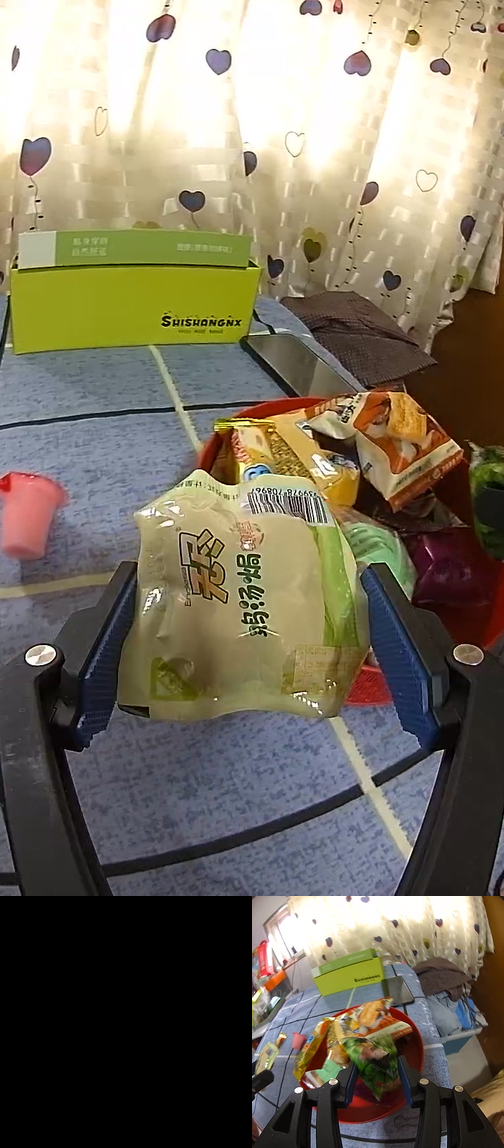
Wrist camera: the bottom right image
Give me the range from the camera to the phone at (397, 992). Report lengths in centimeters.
It's roughly 32.4 centimeters from the lens.

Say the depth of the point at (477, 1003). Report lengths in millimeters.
Close to 674 millimeters.

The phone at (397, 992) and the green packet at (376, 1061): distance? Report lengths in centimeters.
They're about 26.0 centimeters apart.

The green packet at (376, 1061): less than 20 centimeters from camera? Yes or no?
yes

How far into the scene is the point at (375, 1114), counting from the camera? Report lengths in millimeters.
Roughly 130 millimeters.

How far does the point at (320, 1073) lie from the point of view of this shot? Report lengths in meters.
Its depth is about 0.140 meters.

